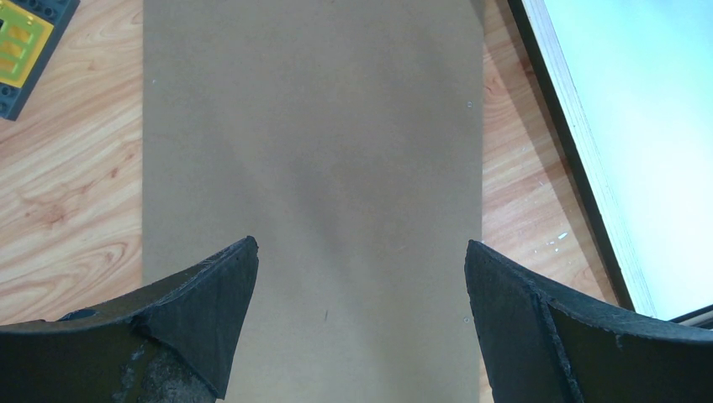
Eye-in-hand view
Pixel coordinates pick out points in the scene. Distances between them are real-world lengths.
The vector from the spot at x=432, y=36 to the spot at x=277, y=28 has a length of 0.139m.
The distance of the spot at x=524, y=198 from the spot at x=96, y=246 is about 0.392m.
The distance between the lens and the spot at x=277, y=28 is 0.326m.
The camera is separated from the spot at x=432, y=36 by 0.321m.
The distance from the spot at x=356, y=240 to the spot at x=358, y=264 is 0.022m.
